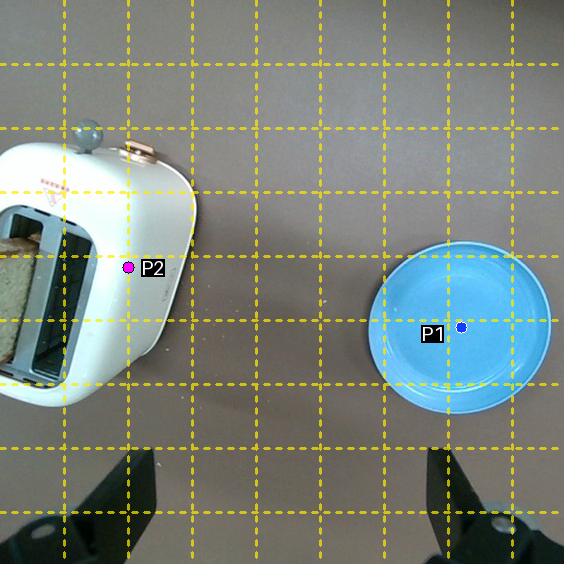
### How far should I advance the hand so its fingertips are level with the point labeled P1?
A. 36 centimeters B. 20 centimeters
A. 36 centimeters

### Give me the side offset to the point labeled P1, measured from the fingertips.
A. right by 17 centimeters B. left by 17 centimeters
A. right by 17 centimeters

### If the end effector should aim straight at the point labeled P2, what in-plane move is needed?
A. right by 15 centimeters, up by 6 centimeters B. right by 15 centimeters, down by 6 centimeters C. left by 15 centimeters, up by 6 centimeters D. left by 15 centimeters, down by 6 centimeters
C. left by 15 centimeters, up by 6 centimeters

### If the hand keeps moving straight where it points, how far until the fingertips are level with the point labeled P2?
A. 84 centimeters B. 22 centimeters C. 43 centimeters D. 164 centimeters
B. 22 centimeters

